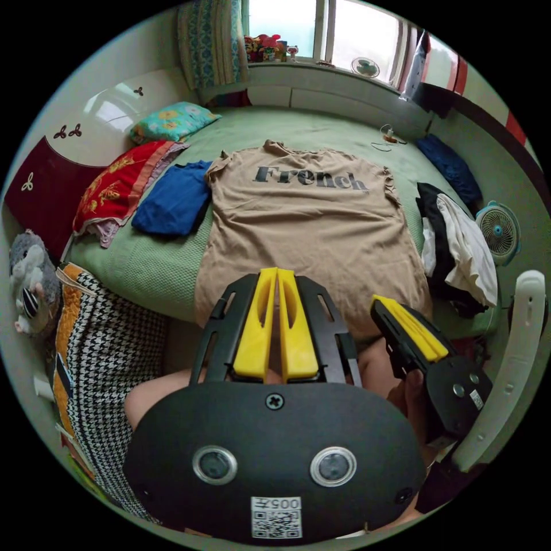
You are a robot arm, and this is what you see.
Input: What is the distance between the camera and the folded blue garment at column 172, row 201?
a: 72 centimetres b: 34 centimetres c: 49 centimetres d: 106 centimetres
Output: c
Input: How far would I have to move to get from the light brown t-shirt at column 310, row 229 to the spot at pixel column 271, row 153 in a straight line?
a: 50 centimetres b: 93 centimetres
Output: a
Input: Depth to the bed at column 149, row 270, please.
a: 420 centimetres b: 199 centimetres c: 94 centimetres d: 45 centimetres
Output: d
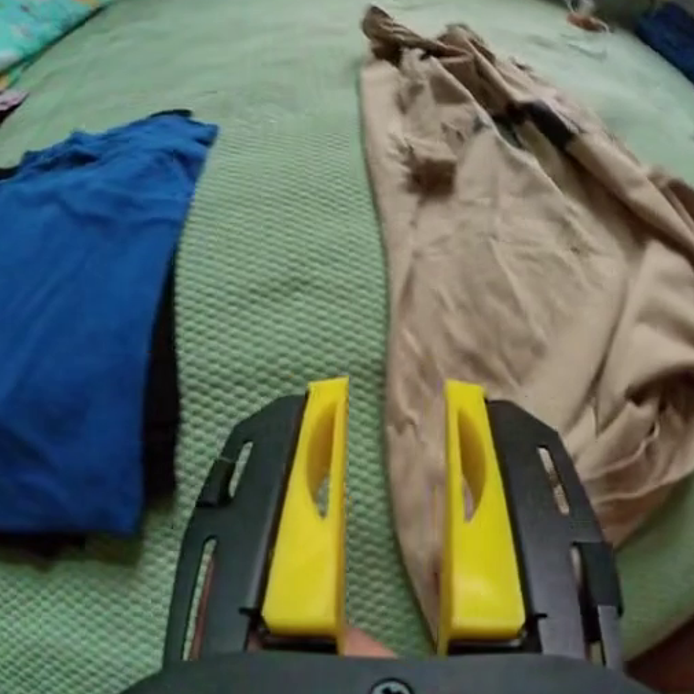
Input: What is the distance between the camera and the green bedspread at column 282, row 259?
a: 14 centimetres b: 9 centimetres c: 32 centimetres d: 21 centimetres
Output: c
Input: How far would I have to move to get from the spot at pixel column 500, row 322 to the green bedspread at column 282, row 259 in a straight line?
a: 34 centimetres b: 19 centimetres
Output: b
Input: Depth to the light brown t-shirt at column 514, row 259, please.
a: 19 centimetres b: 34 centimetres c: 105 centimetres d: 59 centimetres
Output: b
